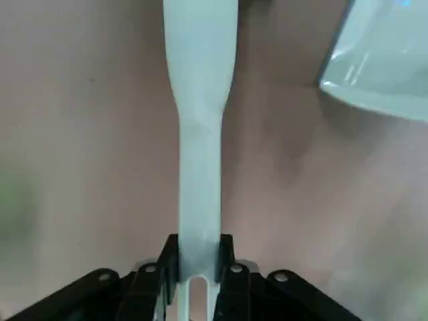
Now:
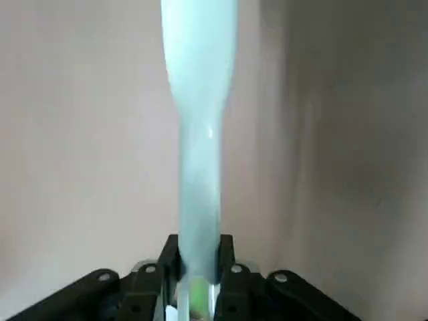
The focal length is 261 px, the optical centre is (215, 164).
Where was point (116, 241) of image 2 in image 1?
out of view
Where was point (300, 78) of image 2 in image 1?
out of view
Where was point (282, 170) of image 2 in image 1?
out of view
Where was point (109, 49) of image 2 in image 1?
out of view
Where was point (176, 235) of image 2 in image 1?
on the gripper
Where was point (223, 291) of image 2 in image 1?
on the gripper
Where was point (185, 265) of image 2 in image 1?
moved
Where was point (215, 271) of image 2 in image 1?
moved
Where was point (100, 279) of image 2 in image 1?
on the gripper
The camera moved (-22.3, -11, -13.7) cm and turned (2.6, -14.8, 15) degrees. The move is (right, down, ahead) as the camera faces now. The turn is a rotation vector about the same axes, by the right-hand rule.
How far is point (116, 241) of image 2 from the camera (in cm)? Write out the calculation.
Match in image 1: out of view, so can't triangulate
Estimated depth ≈ 47.8 cm
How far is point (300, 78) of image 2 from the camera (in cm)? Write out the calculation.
Match in image 1: out of view, so can't triangulate
Estimated depth ≈ 31.6 cm
